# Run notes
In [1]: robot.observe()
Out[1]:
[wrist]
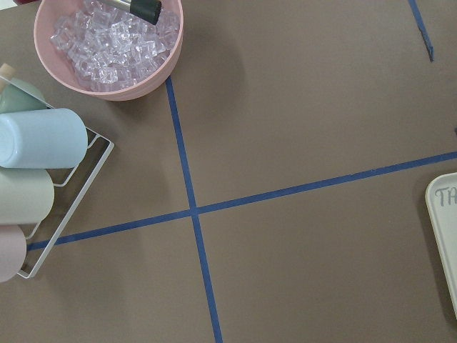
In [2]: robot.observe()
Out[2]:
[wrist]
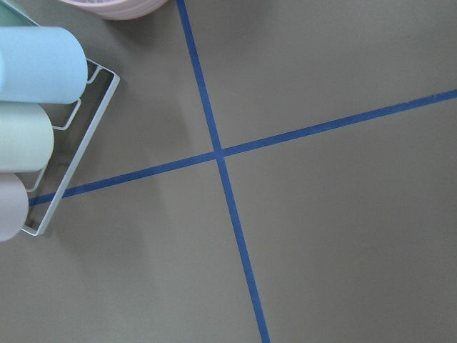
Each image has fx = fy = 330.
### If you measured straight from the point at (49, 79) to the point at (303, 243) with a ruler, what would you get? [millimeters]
323

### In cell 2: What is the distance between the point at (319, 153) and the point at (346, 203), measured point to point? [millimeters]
68

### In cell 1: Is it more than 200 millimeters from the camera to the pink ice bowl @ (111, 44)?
Yes

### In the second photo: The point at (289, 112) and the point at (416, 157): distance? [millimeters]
160

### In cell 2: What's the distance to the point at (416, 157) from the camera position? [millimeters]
395

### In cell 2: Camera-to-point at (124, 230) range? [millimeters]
419

